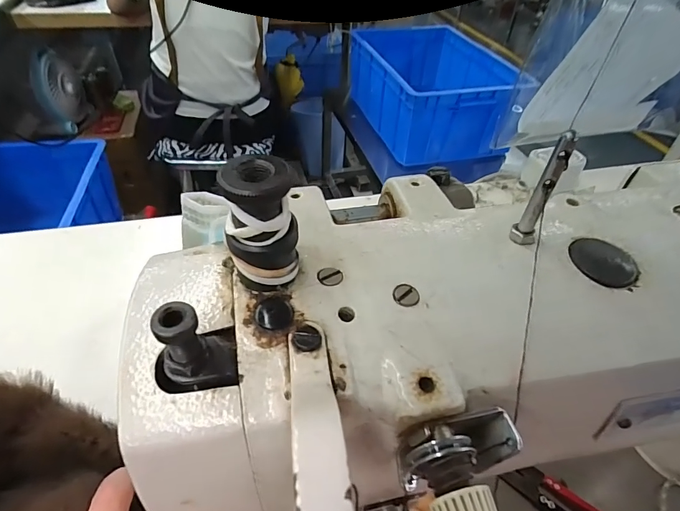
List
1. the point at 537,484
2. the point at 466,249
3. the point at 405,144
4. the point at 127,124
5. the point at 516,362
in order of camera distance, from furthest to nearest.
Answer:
the point at 127,124 → the point at 405,144 → the point at 537,484 → the point at 466,249 → the point at 516,362

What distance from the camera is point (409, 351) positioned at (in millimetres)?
104

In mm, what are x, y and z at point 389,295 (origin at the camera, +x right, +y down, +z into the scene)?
(15, 12, 116)

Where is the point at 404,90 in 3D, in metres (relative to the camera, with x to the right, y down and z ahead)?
(0.164, -0.420, 0.977)

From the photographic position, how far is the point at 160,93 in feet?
3.45

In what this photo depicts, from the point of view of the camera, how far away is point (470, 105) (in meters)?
0.98

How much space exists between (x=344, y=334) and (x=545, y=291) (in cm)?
6.4

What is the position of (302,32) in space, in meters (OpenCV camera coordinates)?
(-0.137, -0.826, 1.423)

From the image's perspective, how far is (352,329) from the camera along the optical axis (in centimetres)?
10.7

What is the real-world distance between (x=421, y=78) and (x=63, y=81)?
1243 millimetres

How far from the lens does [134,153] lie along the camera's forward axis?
58.05 inches

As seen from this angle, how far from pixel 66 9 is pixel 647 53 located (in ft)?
4.84

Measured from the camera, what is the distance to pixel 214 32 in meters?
0.97

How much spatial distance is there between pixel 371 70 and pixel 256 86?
0.36 meters

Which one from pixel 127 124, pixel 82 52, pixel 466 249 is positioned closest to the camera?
pixel 466 249

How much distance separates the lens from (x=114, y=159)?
1453 millimetres

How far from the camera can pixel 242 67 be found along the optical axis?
1034 mm

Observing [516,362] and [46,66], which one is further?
[46,66]

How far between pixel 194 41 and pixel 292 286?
42.17 inches

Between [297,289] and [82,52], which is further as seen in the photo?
[82,52]

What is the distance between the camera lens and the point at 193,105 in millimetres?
1046

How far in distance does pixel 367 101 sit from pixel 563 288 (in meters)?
1.22

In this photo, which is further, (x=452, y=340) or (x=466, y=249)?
(x=466, y=249)
